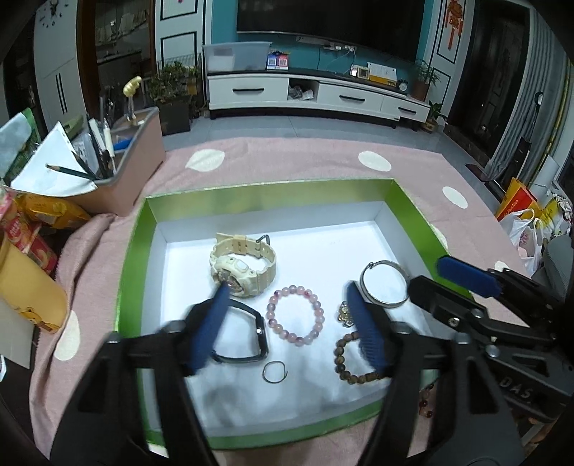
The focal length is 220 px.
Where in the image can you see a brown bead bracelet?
(353,358)

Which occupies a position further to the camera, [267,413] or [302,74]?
[302,74]

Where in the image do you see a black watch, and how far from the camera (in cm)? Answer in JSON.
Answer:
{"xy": [240, 337], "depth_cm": 17.6}

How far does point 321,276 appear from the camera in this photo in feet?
0.738

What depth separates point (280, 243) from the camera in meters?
0.248

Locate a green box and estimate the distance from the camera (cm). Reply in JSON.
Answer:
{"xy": [133, 251], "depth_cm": 14.6}

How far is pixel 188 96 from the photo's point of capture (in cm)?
131.9

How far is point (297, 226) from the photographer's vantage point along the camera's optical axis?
0.258m

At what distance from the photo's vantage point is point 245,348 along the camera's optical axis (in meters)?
0.169

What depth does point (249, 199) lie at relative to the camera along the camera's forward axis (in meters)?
0.213

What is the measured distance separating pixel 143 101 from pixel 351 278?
3136 mm

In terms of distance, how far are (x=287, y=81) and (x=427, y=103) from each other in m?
1.544

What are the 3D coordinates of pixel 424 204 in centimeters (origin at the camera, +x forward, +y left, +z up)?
(32.9, -23.8, 4.0)

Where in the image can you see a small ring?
(274,372)

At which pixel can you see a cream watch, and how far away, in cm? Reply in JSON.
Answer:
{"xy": [244, 265], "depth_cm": 18.0}

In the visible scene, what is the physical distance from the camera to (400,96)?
1.523 metres

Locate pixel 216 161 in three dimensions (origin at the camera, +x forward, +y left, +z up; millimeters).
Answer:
(346, 118, 110)

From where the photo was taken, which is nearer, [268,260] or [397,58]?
[268,260]

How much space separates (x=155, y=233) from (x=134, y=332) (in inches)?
4.19

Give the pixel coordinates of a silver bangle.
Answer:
(384, 285)

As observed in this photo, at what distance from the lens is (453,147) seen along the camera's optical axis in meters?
1.843

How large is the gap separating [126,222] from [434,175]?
591 millimetres

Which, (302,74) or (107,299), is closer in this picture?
(107,299)
